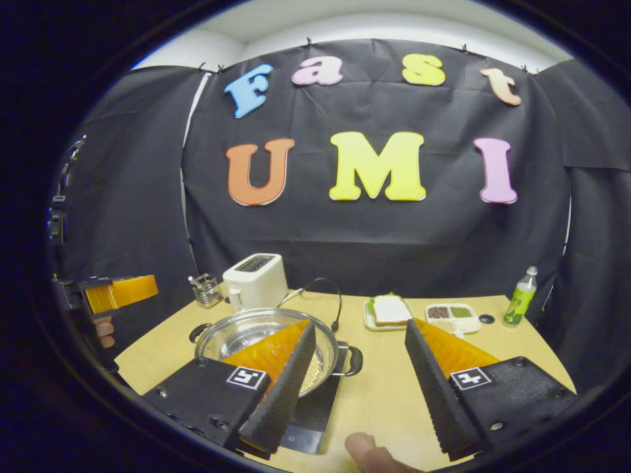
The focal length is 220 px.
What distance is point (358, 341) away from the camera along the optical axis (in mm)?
466

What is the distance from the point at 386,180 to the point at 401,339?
61.2 cm

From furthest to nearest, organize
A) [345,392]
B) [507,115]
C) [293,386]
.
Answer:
[507,115] > [345,392] > [293,386]

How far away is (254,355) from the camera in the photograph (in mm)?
98

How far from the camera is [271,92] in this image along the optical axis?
2.468 ft

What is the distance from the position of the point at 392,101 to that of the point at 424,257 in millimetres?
744

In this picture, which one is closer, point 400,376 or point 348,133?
point 400,376

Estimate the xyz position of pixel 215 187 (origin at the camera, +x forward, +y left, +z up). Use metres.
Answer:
(0.841, 0.447, 0.239)

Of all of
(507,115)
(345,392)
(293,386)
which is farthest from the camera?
(507,115)

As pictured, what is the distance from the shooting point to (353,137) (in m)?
0.742

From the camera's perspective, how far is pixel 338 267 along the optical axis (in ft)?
2.691

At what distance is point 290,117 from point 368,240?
662mm

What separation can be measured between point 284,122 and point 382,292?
0.889 meters

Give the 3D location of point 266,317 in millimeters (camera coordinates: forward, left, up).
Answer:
(400, 107, -185)

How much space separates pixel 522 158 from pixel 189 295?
5.399 ft

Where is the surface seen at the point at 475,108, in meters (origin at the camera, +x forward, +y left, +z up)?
(0.546, -0.632, 0.647)

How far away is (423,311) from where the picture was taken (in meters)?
0.544

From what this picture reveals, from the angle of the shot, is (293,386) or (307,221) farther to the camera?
(307,221)

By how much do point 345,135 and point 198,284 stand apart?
0.795 m

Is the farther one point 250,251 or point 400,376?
point 250,251

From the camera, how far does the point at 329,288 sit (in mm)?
848

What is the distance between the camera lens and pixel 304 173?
31.17 inches

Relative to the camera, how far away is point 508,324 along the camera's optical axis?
35.8cm
